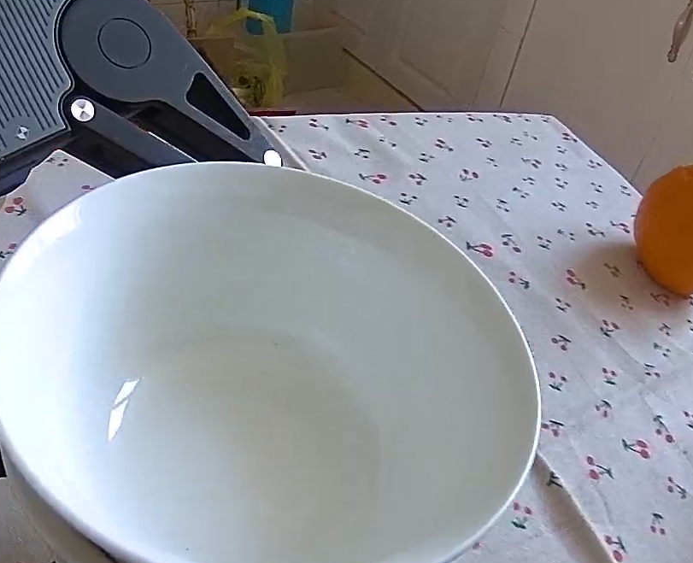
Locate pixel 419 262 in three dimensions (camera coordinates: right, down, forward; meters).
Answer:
(0.017, -0.005, 0.148)

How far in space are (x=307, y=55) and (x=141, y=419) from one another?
175.7 cm

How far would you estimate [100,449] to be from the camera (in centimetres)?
11.9

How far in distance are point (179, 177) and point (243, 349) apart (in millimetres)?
43

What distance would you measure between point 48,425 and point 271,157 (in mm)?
128

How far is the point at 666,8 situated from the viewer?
96.9 cm

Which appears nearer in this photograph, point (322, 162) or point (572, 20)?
point (322, 162)

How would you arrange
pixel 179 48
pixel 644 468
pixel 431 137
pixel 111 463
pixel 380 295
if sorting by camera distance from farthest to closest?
pixel 431 137
pixel 644 468
pixel 179 48
pixel 380 295
pixel 111 463

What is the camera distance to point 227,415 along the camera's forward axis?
0.452ft

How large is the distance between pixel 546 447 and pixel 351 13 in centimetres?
175.1

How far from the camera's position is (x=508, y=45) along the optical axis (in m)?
1.328

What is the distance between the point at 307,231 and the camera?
0.495ft

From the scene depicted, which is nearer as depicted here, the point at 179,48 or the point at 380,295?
the point at 380,295

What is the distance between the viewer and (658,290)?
1.370 ft

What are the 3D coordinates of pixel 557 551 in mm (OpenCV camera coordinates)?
(94, 110, 245)

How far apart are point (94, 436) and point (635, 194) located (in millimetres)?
512

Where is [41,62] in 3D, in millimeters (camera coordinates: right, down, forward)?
(-80, -64, 154)

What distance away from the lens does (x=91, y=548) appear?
81 millimetres

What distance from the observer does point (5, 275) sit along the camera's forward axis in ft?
0.324

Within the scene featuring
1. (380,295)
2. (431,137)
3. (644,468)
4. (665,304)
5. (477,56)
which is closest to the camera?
(380,295)

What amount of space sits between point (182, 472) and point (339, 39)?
1.815m

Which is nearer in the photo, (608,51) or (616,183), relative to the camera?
(616,183)

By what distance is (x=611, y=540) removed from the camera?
0.256 metres
